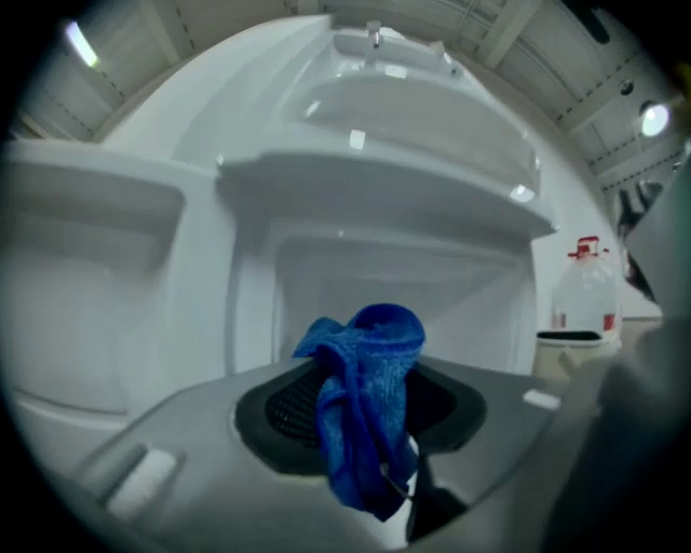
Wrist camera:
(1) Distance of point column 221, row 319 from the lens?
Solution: 7.5 cm
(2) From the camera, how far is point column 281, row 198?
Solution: 9.9 cm
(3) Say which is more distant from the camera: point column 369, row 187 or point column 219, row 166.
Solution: Point column 369, row 187
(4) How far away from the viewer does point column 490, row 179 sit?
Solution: 8.7 cm
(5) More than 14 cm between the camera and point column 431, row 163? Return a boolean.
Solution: False
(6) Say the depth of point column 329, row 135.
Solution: 7.4 cm
